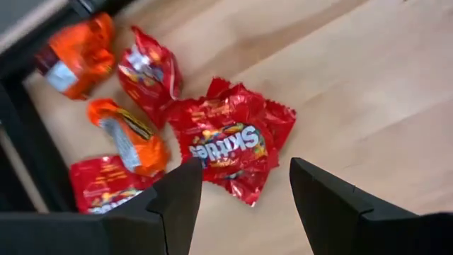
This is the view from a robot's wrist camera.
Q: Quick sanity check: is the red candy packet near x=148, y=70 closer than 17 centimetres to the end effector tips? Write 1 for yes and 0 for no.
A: 1
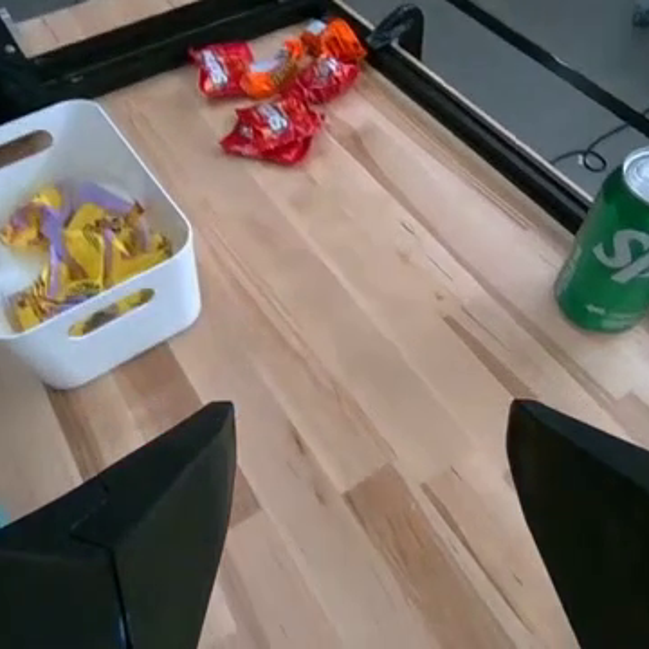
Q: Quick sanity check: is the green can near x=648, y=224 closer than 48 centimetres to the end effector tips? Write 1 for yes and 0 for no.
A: 1
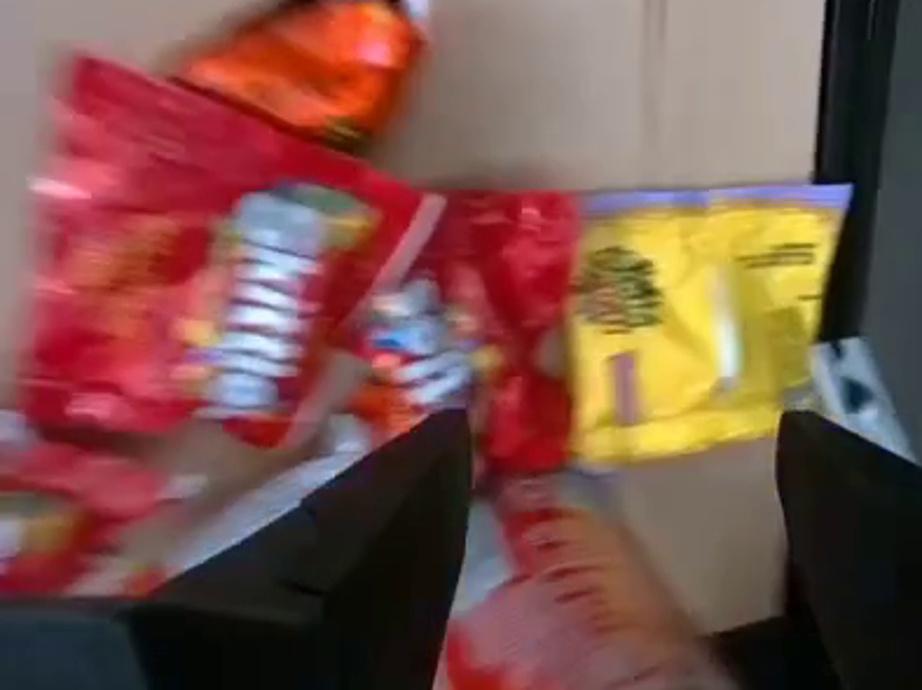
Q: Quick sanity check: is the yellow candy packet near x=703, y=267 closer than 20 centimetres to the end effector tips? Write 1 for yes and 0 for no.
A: 1
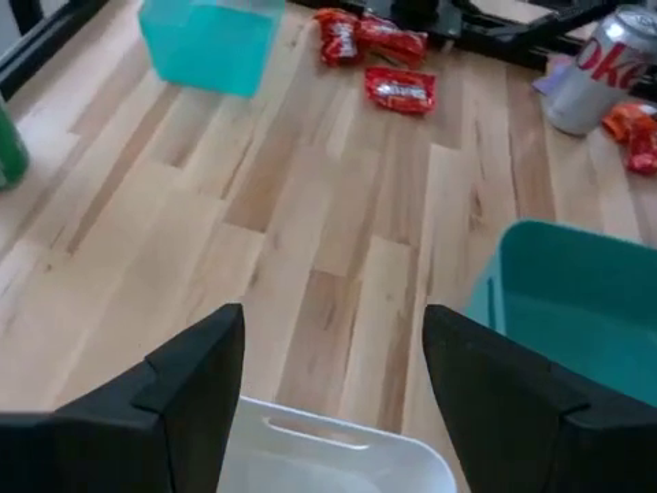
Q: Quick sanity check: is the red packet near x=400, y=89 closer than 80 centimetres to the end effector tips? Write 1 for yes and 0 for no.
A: 1
